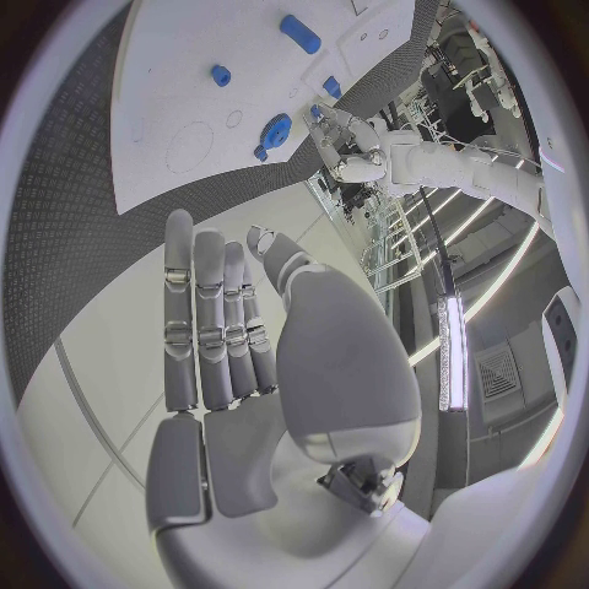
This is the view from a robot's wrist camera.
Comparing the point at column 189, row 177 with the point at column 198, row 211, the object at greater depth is the point at column 198, row 211.
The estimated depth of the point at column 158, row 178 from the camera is 14 cm.
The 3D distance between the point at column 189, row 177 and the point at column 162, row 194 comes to 4 cm.
